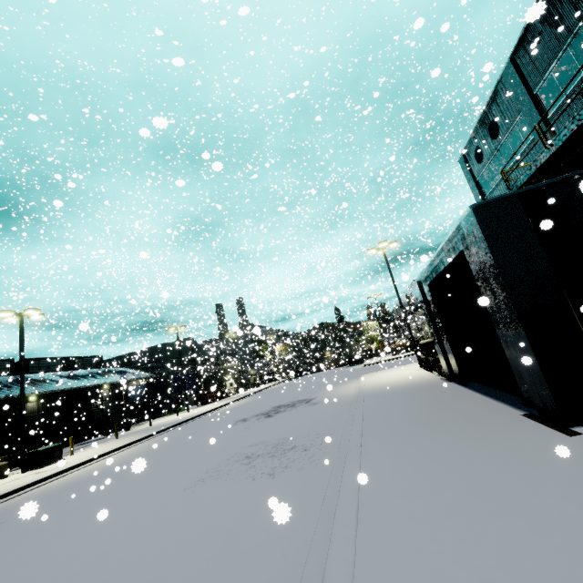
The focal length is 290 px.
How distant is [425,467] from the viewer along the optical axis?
17.7 ft

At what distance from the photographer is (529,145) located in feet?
52.2

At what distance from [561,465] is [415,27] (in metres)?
6.53

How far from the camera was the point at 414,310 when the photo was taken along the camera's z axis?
1884 inches

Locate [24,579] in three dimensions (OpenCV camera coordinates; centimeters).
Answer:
(-501, 541, 546)

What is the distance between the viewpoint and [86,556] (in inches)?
228

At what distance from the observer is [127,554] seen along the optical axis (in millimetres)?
5461

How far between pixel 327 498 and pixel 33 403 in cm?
4041

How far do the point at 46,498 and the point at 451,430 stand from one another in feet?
47.5

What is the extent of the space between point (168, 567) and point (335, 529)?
2904 millimetres

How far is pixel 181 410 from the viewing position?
131 ft

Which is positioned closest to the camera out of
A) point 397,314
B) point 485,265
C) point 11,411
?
point 485,265

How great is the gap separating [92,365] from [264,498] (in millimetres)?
47918

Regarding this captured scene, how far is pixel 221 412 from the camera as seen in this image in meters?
27.1

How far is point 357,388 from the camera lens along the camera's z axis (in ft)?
65.6

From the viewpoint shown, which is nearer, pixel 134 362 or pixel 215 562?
pixel 215 562

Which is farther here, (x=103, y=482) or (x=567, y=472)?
(x=103, y=482)

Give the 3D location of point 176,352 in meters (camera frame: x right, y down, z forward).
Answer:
(-18.52, 9.73, 46.84)

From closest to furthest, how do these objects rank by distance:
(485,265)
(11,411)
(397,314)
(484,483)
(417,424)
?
(484,483) < (485,265) < (417,424) < (11,411) < (397,314)

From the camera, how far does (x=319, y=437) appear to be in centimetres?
1027

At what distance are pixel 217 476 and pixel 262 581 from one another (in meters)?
5.43

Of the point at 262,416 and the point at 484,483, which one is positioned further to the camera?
the point at 262,416

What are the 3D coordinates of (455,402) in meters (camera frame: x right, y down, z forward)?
(5.34, 3.62, 9.52)
